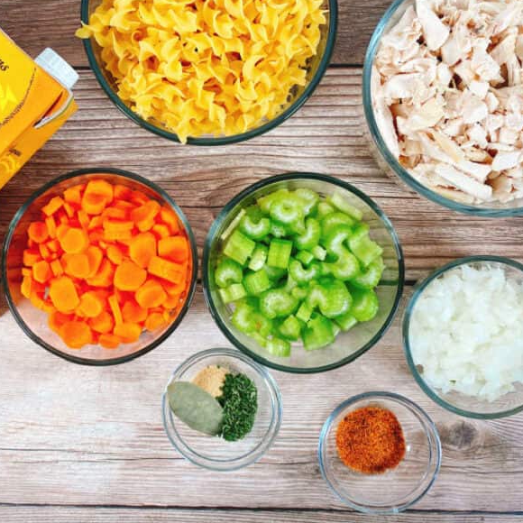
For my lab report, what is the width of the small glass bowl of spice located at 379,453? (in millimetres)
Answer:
83 millimetres.
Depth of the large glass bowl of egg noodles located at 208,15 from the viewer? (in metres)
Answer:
0.545 metres.
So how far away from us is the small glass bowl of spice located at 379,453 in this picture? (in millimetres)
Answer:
629 millimetres.
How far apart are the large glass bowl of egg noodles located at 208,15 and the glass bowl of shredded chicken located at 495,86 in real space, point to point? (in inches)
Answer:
7.3 inches.
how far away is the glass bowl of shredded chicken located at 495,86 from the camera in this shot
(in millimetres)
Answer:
575 millimetres.
